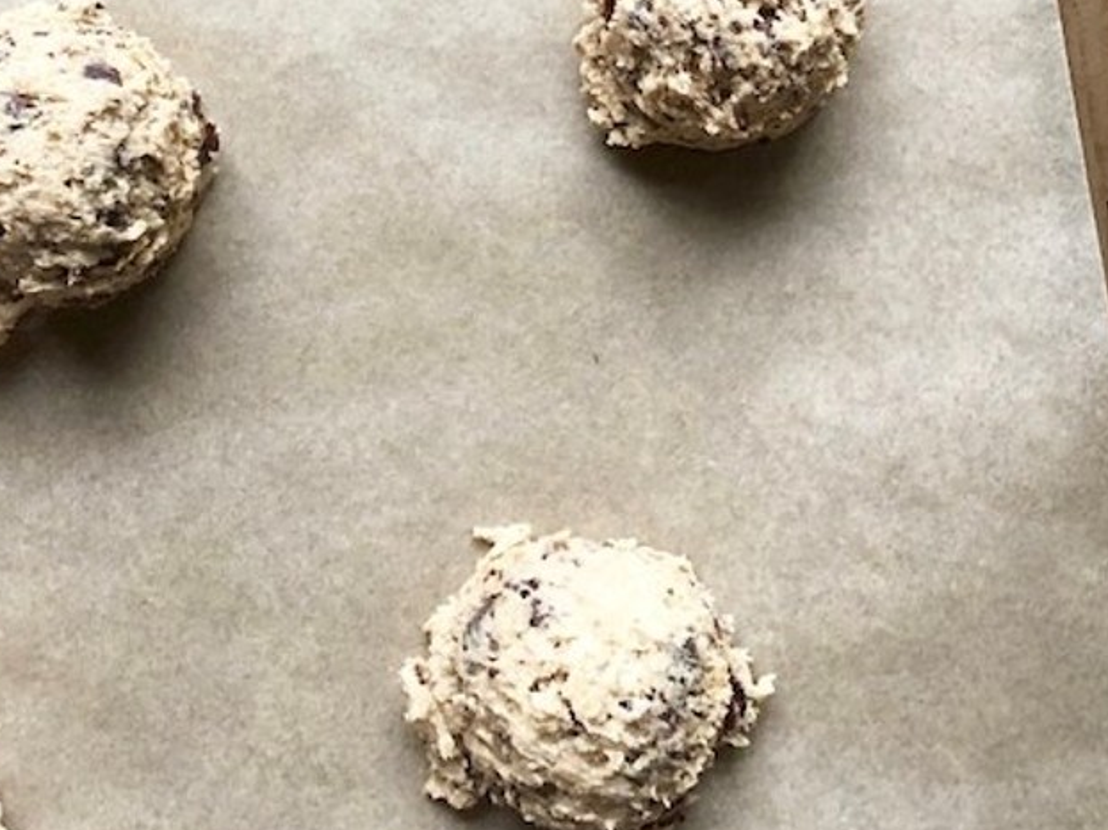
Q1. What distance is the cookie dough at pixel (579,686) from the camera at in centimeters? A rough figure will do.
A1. 45 centimetres

